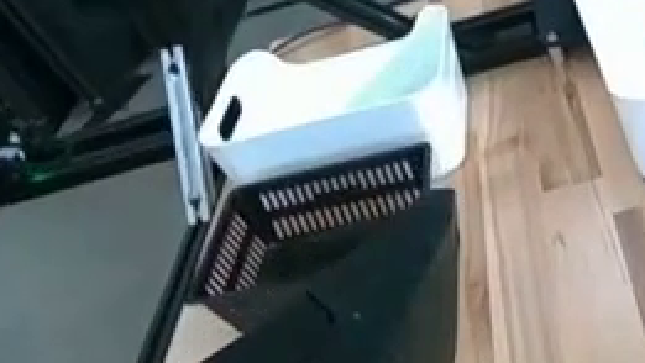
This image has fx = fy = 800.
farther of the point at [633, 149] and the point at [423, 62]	the point at [423, 62]
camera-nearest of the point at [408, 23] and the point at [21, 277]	the point at [408, 23]
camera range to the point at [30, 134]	912 mm
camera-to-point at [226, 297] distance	579 mm
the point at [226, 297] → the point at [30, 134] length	427 mm
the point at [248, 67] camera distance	739 mm
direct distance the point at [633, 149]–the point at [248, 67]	363 mm
